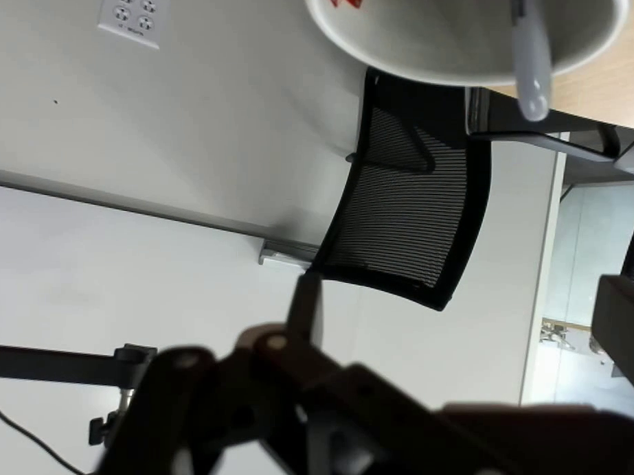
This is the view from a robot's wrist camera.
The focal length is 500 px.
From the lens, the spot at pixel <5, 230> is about ninety-eight centimetres away.
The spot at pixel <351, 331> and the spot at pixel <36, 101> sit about ninety centimetres from each other.
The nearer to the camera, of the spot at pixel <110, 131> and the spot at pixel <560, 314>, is the spot at pixel <110, 131>.
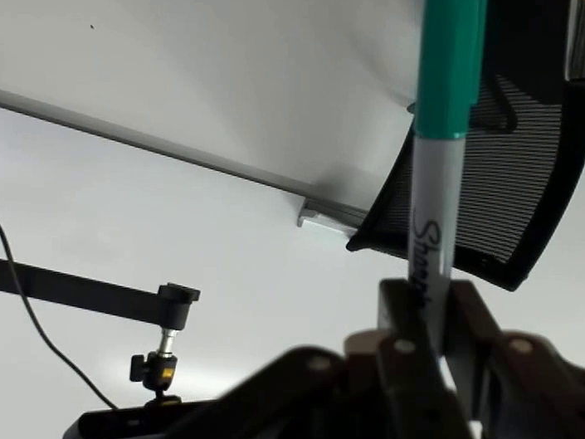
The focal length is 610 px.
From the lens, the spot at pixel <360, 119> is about one hundred thirty-one centimetres away.
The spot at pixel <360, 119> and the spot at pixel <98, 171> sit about fifty-five centimetres from each other.
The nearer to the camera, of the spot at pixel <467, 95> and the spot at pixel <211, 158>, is the spot at pixel <467, 95>.
